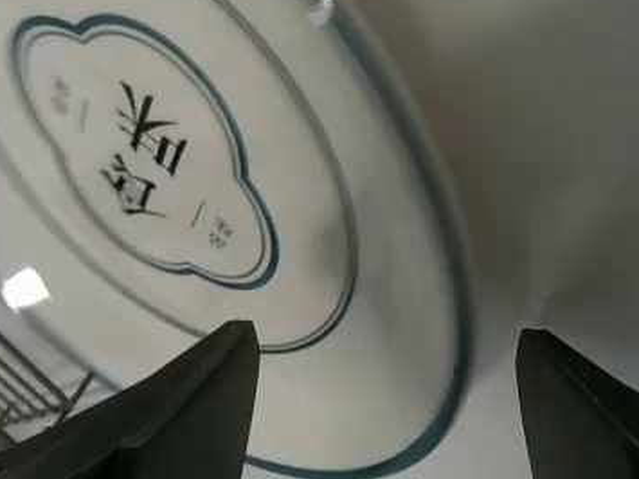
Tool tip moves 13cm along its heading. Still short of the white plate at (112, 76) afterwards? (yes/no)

no

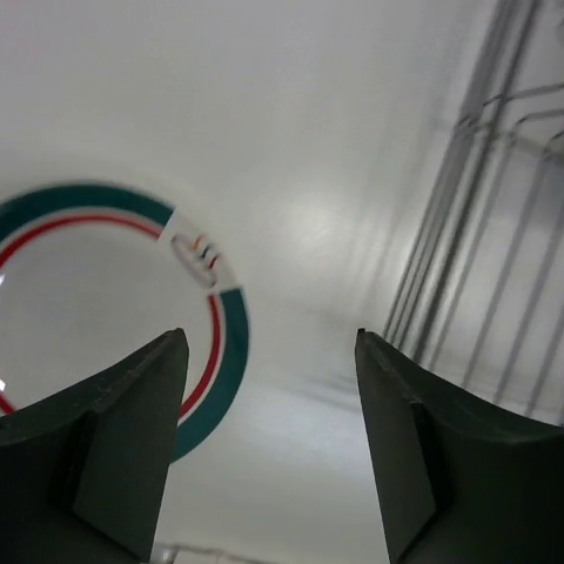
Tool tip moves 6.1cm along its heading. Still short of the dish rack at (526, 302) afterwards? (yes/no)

yes

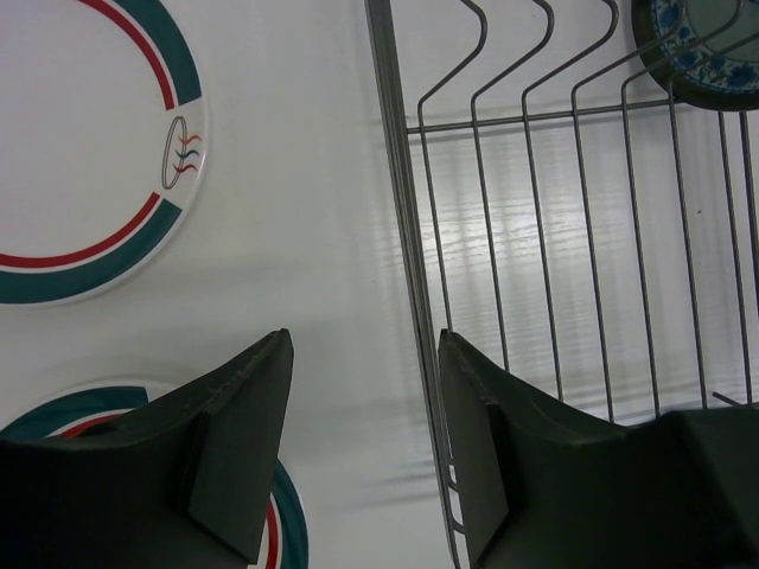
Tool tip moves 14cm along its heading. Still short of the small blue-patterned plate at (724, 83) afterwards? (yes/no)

yes

